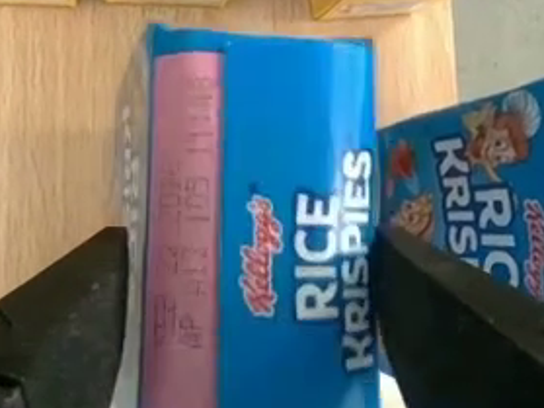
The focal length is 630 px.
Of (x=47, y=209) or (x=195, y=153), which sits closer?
(x=195, y=153)

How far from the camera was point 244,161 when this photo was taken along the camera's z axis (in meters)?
0.093

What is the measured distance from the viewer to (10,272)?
204 millimetres

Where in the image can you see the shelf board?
[6, 157]

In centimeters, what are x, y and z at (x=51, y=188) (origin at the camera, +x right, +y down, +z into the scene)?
(-7.4, -0.5, 20.8)

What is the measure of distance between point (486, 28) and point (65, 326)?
1507 mm

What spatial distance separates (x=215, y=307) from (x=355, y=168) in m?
0.030

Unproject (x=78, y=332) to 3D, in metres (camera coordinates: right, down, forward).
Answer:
(-0.023, 0.015, 0.074)

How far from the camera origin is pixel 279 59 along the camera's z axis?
0.095m

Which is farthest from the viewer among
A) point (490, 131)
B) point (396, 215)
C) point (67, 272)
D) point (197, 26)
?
point (197, 26)

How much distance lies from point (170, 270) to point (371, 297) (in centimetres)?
3.1

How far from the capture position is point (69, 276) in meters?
0.082

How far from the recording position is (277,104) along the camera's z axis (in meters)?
0.094

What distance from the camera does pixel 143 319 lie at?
0.307ft

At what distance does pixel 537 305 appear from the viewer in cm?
8.1

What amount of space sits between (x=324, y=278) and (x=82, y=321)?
0.037m

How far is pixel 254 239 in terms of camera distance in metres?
0.093

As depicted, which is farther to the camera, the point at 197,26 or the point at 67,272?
the point at 197,26
